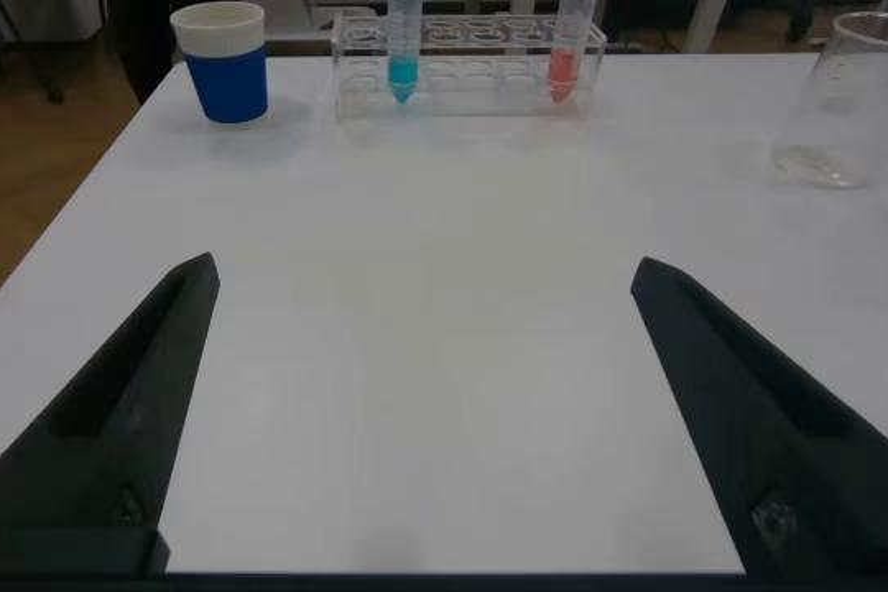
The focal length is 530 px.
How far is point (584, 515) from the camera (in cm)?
22.8
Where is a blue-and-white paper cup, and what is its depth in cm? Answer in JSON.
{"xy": [222, 84], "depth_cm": 44.8}
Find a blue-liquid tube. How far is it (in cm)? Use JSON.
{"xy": [398, 25], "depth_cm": 44.7}
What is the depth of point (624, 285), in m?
0.333
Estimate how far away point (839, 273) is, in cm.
34.0
